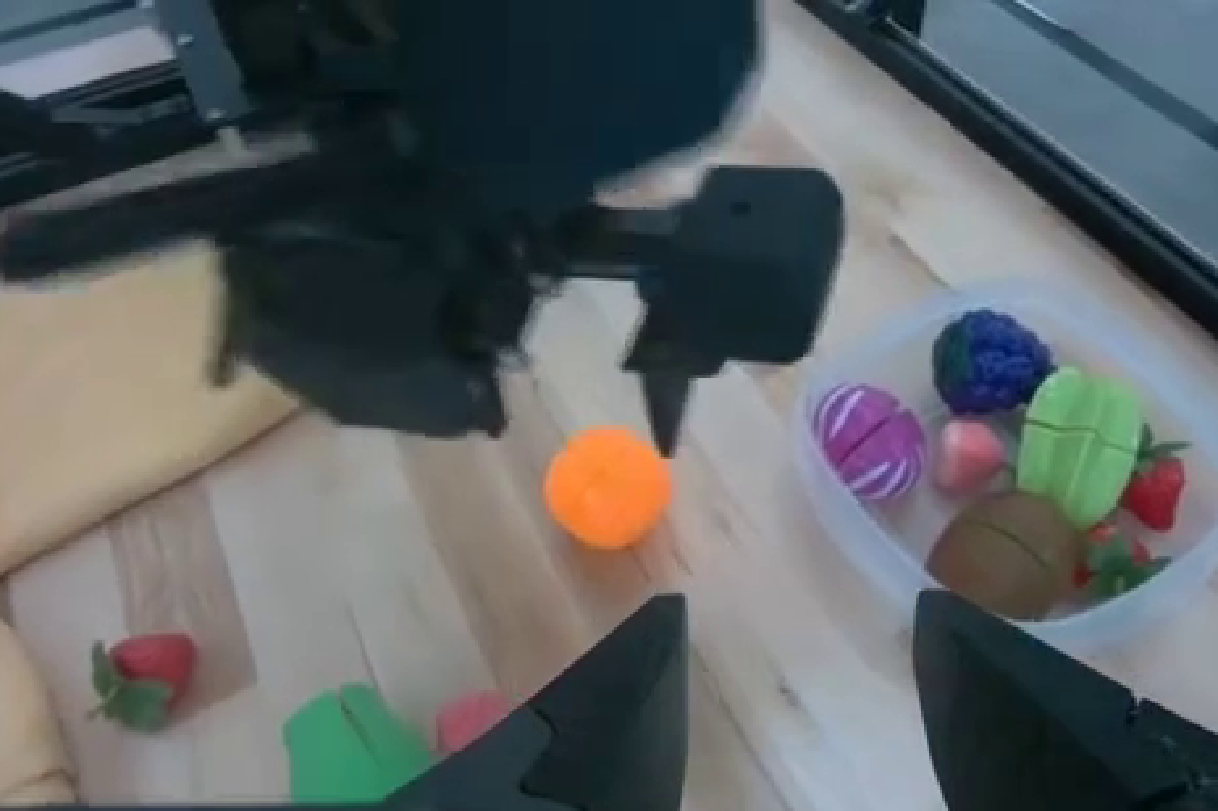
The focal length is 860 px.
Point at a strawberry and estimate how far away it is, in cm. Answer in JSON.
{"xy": [137, 670], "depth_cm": 33.6}
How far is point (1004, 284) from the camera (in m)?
0.48
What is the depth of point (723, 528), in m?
0.40
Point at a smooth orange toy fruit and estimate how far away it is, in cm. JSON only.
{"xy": [605, 481], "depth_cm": 35.7}
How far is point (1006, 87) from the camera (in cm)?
207.5
